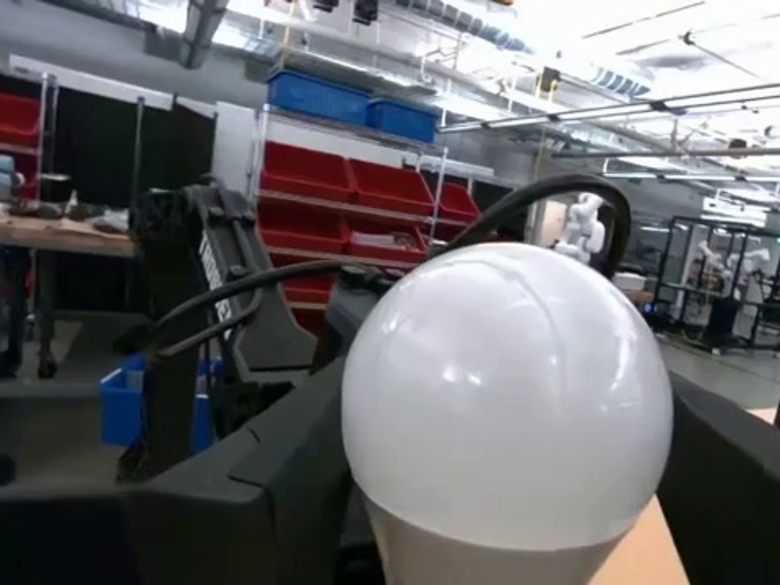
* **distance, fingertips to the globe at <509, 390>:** 35 millimeters
